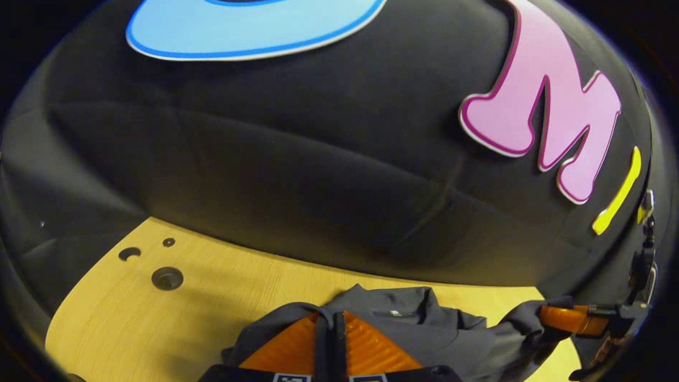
Need the camera-distance difference: the spot at pixel (246, 321) minus the spot at pixel (254, 362). A rough figure will do.
7 inches
Need the camera-distance difference: the spot at pixel (182, 256) minus the spot at pixel (427, 165). A rough figure will do.
3 inches
Need the camera-distance difference: the spot at pixel (142, 190) minus the spot at pixel (181, 329). A rough figure will do.
3 inches
What's the camera depth reading for the spot at pixel (432, 131)? A rough figure will do.
8 inches
